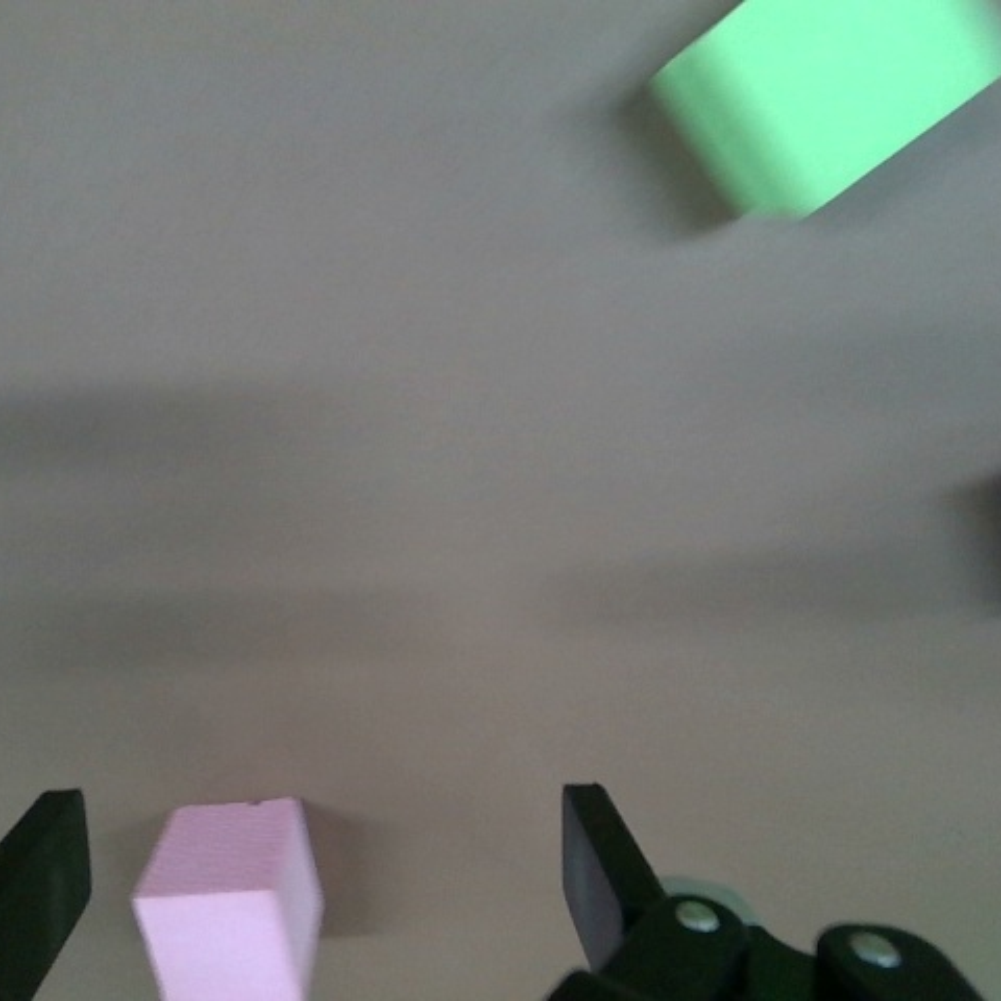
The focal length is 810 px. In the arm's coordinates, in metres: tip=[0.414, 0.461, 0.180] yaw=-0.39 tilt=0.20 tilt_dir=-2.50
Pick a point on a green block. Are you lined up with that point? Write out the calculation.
Green block: pixel (824, 94)
Going straight down, the gripper lands at: (394, 525)
Offset right in the picture ≈ 0.125 m
Offset up in the picture ≈ 0.149 m
Picture right, in the arm's axes = (cos(yaw), sin(yaw)) = (cos(-0.39), sin(-0.39)) = (0.925, -0.380)
Picture up, in the arm's axes = (-sin(yaw), cos(yaw)) = (0.380, 0.925)
Move = offset right × picture right + offset up × picture up = 0.125 × (0.925, -0.380) + 0.149 × (0.380, 0.925) = (0.172, 0.090) m
New position = tip + move = (0.414, 0.461) + (0.172, 0.090) = (0.586, 0.551) m
Length of the move = √(0.172² + 0.090²) = 0.194 m
Lined up (within 0.02 m)? 0.194 ≥ 0.02, so no
